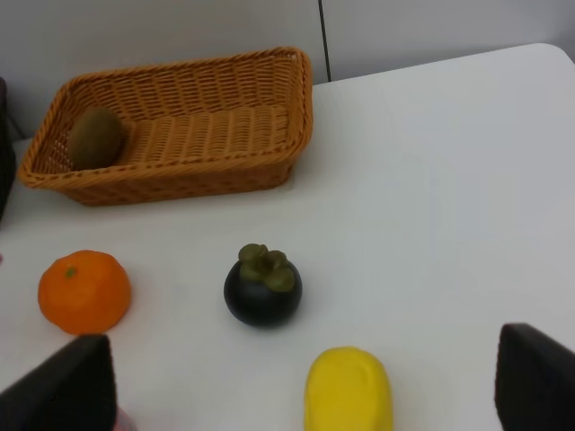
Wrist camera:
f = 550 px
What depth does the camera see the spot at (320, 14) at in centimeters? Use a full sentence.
The distance between the lens and the spot at (320, 14) is 67.4 centimetres.
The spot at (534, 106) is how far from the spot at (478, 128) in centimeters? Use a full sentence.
The distance separating the spot at (478, 128) and the spot at (534, 106) is roughly 7.1 centimetres.
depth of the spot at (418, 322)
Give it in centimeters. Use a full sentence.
The picture puts the spot at (418, 322) at a depth of 43.0 centimetres.
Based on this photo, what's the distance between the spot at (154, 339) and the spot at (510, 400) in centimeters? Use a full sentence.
Going straight from the spot at (154, 339) to the spot at (510, 400) covers 37.7 centimetres.
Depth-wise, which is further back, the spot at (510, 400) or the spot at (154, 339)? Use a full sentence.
Looking at the spot at (510, 400) and the spot at (154, 339), the one further back is the spot at (154, 339).
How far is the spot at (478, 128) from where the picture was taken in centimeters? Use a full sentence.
Along the camera's viewing axis, the spot at (478, 128) is 58.5 centimetres out.
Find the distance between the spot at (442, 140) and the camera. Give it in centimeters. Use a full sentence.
Along the camera's viewing axis, the spot at (442, 140) is 58.0 centimetres out.
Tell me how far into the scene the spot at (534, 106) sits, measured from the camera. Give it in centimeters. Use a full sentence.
The picture puts the spot at (534, 106) at a depth of 59.9 centimetres.
